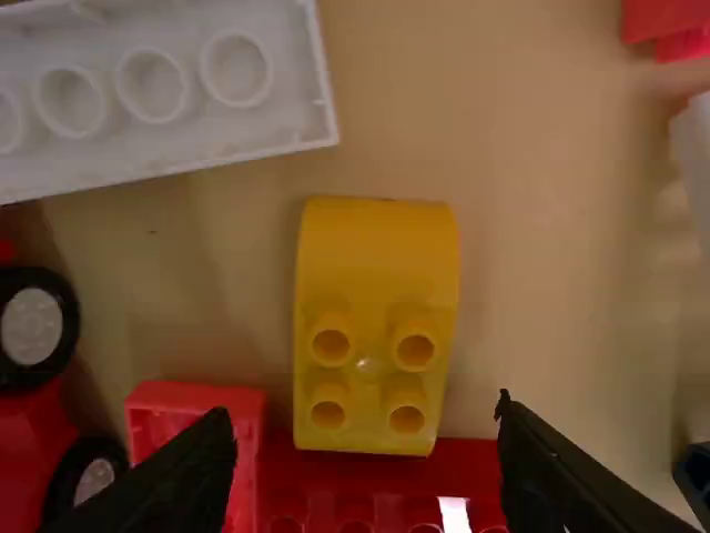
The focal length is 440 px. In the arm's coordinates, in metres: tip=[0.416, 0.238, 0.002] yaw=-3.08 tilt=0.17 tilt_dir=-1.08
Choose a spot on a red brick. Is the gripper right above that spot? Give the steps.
Red brick: pixel (345, 479)
Spot straight below the gripper: (367, 423)
Error right in the picture ≈ -0.006 m
Error up in the picture ≈ -0.020 m
Picture right, in the arm's axes = (cos(yaw), sin(yaw)) = (cos(-3.08), sin(-3.08)) = (-0.998, -0.062)
Picture up, in the arm's axes = (-sin(yaw), cos(yaw)) = (0.062, -0.998)
Move = error right * picture right + error up * picture up = -0.006 * (-0.998, -0.062) + (-0.020) * (0.062, -0.998) = (0.005, 0.020) m
Goal = tip + move = (0.416, 0.238) + (0.005, 0.020) = (0.421, 0.258) m
Distance to move = sqrt(0.005^2 + 0.020^2) = 0.021 m
Lined up (within 0.02 m)? 0.021 >= 0.02, so no
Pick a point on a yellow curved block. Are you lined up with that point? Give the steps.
Yellow curved block: pixel (377, 261)
Spot straight below the gripper: (367, 423)
Error right in the picture ≈ 0.002 m
Error up in the picture ≈ 0.038 m
Picture right, in the arm's axes = (cos(yaw), sin(yaw)) = (cos(-3.08), sin(-3.08)) = (-0.998, -0.062)
Picture up, in the arm's axes = (-sin(yaw), cos(yaw)) = (0.062, -0.998)
Move = error right * picture right + error up * picture up = 0.002 * (-0.998, -0.062) + 0.038 * (0.062, -0.998) = (0.000, -0.038) m
Goal = tip + move = (0.416, 0.238) + (0.000, -0.038) = (0.416, 0.200) m
Distance to move = sqrt(0.000^2 + (-0.038)^2) = 0.038 m
Lined up (within 0.02 m)? 0.038 >= 0.02, so no
